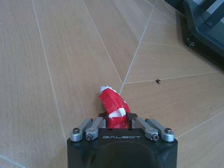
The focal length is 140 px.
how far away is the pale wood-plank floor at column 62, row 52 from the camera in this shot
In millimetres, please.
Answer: In camera coordinates, the pale wood-plank floor at column 62, row 52 has a depth of 264 mm.
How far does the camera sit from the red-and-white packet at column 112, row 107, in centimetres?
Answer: In camera coordinates, the red-and-white packet at column 112, row 107 has a depth of 19.3 cm.
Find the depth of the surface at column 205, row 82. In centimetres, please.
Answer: The distance between the lens and the surface at column 205, row 82 is 46.6 cm.
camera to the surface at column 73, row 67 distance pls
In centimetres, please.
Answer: The estimated depth of the surface at column 73, row 67 from the camera is 25.6 cm.
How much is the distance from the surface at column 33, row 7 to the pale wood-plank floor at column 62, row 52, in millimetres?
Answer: The 3D distance between the surface at column 33, row 7 and the pale wood-plank floor at column 62, row 52 comes to 136 mm.
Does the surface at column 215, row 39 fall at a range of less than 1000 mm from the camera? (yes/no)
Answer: yes
